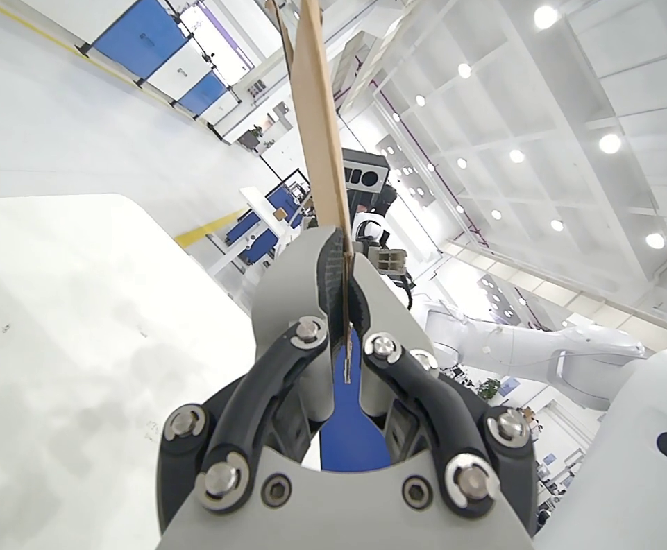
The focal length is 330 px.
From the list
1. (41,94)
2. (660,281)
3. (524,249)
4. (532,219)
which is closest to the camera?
(41,94)

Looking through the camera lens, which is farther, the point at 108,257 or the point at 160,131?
the point at 160,131

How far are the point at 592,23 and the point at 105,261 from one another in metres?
3.941

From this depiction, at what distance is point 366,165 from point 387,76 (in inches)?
299.51

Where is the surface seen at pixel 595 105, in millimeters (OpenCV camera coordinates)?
(2727, -1769, 3165)

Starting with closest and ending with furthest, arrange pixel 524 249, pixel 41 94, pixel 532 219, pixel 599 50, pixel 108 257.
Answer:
pixel 108 257 → pixel 41 94 → pixel 599 50 → pixel 532 219 → pixel 524 249

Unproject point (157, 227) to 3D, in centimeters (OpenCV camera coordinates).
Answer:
(-36.0, -9.6, 67.9)

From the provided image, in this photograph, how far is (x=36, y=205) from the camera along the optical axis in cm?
42.9

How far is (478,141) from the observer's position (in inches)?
220.71

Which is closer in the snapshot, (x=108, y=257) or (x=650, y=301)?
(x=108, y=257)

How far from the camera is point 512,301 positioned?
697.7 cm

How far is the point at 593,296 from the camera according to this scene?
5.045 m

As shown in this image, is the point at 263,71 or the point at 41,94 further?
the point at 263,71

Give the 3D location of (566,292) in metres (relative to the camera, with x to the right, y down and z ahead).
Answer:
(4.028, 0.305, 5.520)

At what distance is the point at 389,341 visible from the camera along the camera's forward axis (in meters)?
0.088

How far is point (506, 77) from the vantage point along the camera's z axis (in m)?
4.003

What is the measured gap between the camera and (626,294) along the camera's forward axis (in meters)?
4.440

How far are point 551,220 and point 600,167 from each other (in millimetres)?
1757

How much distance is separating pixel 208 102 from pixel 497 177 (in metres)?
5.343

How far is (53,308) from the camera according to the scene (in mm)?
352

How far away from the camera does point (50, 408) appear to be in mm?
283

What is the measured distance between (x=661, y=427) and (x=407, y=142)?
761.4 centimetres

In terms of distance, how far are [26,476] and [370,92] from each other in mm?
8153
